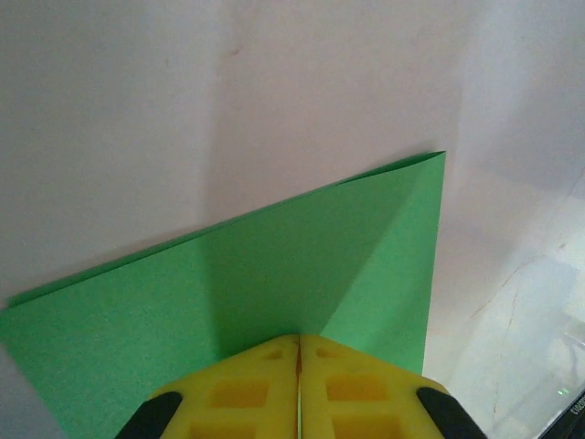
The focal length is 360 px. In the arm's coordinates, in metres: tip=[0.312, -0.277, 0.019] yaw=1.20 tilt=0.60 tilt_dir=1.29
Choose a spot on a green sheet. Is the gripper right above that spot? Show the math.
Green sheet: pixel (274, 293)
Spot straight below the gripper: (297, 350)
Offset right in the image ≈ -0.006 m
Offset up in the image ≈ 0.021 m
Image right, in the arm's axes = (cos(yaw), sin(yaw)) = (cos(1.20), sin(1.20)) = (0.362, 0.932)
Image up, in the arm's axes = (-sin(yaw), cos(yaw)) = (-0.932, 0.362)
Move = offset right * image right + offset up * image up = -0.006 * (0.362, 0.932) + 0.021 * (-0.932, 0.362) = (-0.022, 0.002) m
Target = tip + move = (0.312, -0.277) + (-0.022, 0.002) = (0.290, -0.275) m
Length of the move = sqrt((-0.022)^2 + 0.002^2) = 0.022 m
Lined up (within 0.02 m)? 0.022 >= 0.02, so no
